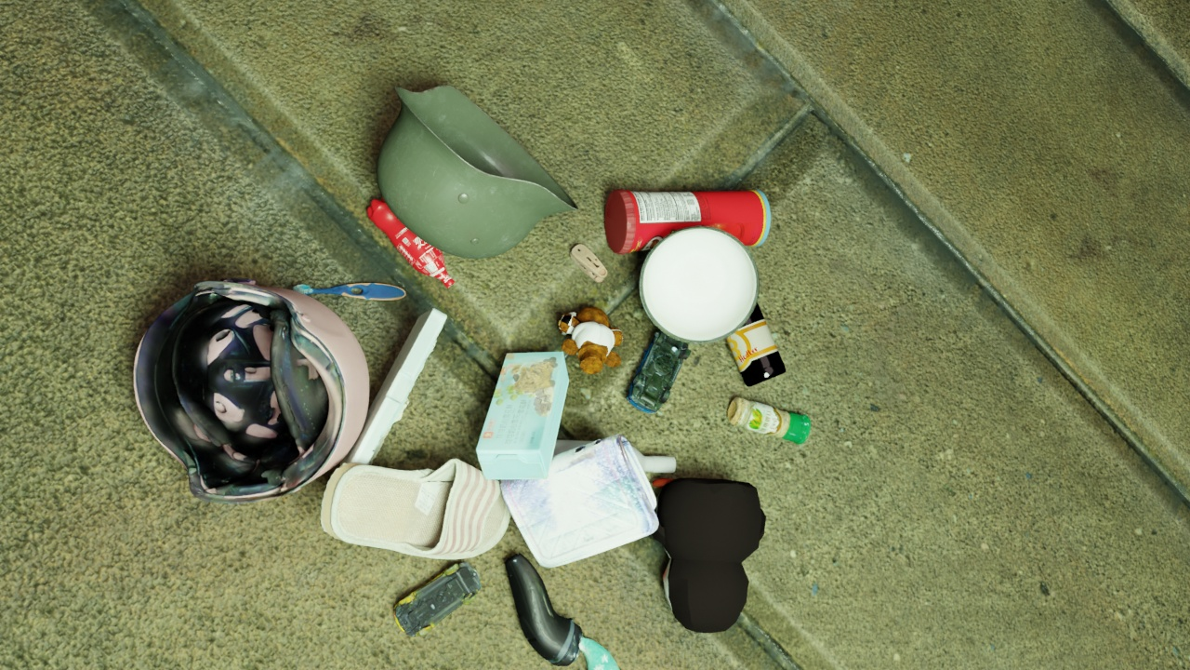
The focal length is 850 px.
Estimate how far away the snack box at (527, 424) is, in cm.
100.7
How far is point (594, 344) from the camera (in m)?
1.042
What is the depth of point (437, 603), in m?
0.976
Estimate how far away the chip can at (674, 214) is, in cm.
117.2
